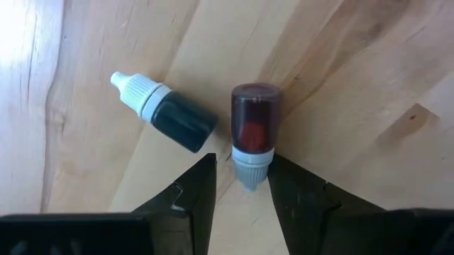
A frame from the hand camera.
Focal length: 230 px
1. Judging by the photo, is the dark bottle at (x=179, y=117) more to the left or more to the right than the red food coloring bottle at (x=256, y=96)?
left
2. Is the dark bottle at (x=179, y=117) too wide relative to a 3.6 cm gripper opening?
no
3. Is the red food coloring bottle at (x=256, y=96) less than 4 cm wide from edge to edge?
yes
